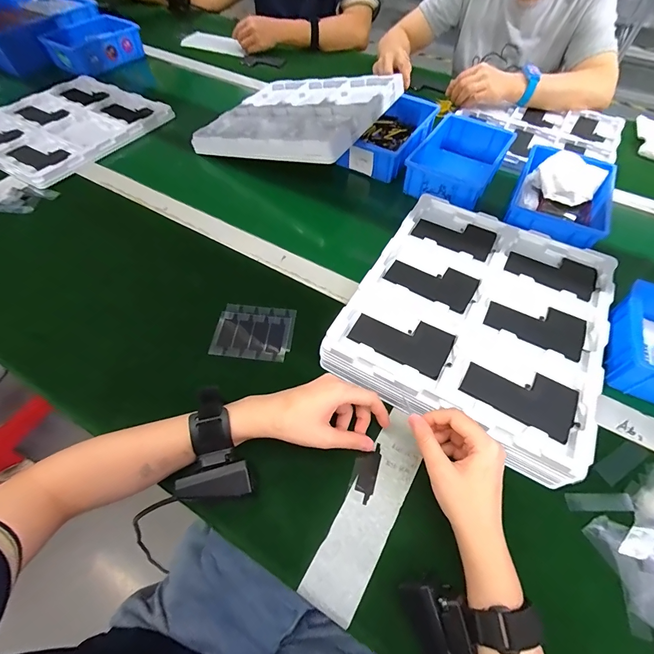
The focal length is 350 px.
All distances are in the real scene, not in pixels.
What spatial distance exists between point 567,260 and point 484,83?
0.483m

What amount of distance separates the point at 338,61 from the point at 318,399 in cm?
103.7

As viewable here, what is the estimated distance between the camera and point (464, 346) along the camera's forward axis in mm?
383

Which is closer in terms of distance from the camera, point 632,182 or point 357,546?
point 357,546

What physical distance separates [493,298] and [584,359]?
11.5 cm

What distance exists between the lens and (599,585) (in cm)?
31.2

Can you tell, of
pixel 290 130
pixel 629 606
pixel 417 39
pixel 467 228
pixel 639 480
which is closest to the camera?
pixel 629 606

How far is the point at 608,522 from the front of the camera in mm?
328

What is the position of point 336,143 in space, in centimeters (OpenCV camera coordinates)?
(1.5, -28.0, 52.7)

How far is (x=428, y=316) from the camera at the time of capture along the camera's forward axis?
405 mm

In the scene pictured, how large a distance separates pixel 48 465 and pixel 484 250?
0.545m

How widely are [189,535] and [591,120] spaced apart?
1.074m

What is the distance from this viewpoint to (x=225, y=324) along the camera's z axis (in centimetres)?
45.2

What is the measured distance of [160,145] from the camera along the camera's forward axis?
689 millimetres

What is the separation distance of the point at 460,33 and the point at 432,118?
486mm

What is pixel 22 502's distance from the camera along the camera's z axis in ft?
0.953

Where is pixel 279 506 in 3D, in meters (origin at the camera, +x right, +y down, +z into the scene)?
(-0.045, 0.173, 0.334)

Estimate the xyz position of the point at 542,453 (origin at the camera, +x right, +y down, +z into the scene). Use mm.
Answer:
(199, 117, 320)

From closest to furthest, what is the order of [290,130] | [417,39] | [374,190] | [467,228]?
[467,228] → [290,130] → [374,190] → [417,39]

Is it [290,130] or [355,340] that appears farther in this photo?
[290,130]

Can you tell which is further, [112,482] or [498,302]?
[498,302]

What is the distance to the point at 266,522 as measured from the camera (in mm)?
328

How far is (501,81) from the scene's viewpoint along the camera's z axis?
28.77 inches
